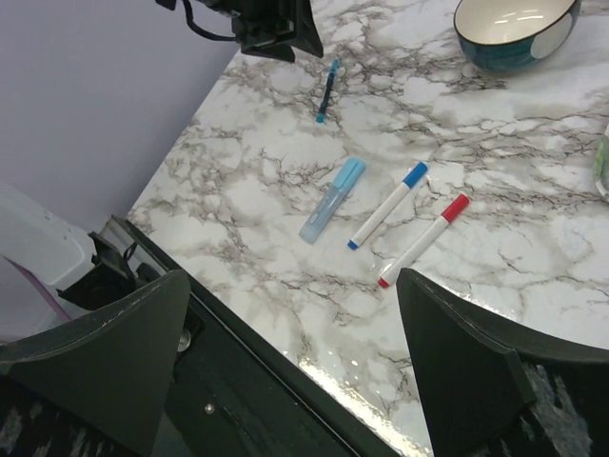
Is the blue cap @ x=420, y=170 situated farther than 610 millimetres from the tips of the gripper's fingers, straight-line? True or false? false
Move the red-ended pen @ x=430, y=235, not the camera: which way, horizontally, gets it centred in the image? left
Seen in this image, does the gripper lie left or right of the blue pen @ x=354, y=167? left
